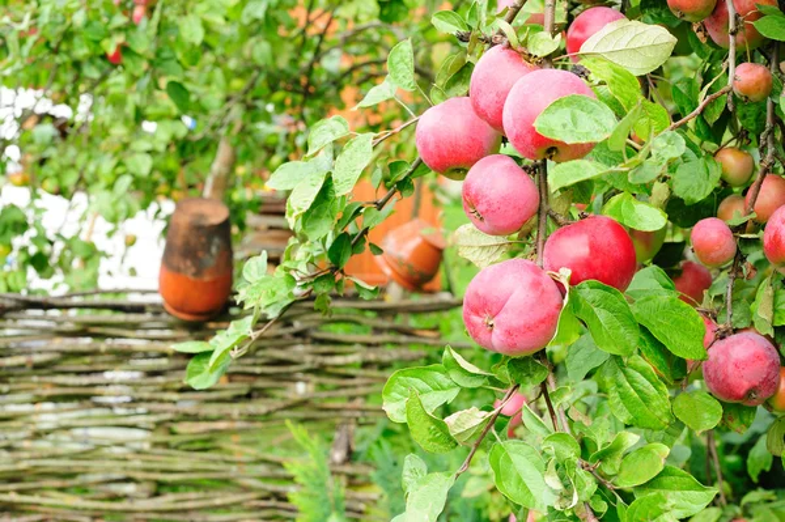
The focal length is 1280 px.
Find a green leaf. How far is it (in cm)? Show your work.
Position in the image: (631, 45)
Endpoints: (584, 42), (673, 47)
Apparent size = √((673 - 584)² + (47 - 42)²) = 89 px
Physical size ≈ 6.6 cm
Distance from the camera = focal length × physical size / apparent size = 1280 × 6.6 / 89 = 94.9 cm
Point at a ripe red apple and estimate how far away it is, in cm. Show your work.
Position in the image: (512, 308)
Endpoints: (463, 313), (561, 302)
Apparent size = √((561 - 463)² + (313 - 302)²) = 99 px
Physical size ≈ 6.8 cm
Distance from the camera = focal length × physical size / apparent size = 1280 × 6.8 / 99 = 87.9 cm
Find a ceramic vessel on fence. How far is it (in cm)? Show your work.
Position in the image: (196, 261)
Endpoints: (191, 319), (202, 198)
Apparent size = √((202 - 191)² + (319 - 198)²) = 121 px
Physical size ≈ 21.2 cm
Distance from the camera = focal length × physical size / apparent size = 1280 × 21.2 / 121 = 224.3 cm
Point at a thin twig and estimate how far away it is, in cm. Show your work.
Position in the image: (486, 432)
Endpoints: (457, 476), (516, 385)
Apparent size = √((516 - 457)² + (476 - 385)²) = 108 px
Physical size ≈ 7.4 cm
Distance from the camera = focal length × physical size / apparent size = 1280 × 7.4 / 108 = 87.7 cm
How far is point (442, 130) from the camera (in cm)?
99.2
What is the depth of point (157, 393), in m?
2.307
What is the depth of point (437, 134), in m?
0.996
